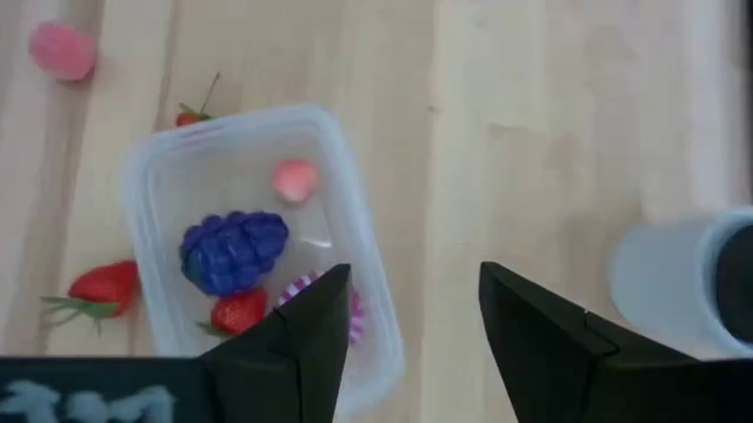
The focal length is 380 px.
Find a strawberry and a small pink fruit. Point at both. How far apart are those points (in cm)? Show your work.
Strawberry: at (102, 289), depth ≈ 21.1 cm
Small pink fruit: at (297, 178), depth ≈ 23.8 cm
Difference in the image plane ≈ 12.2 cm
Depth difference = 23.8 − 21.1 = 2.7 cm
Distance = √(difference in the image plane² + depth difference²) = √(12.2² + 2.7²) = 12.5 cm
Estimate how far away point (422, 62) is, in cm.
29.4
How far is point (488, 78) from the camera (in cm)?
30.3
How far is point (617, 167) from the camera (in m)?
0.315
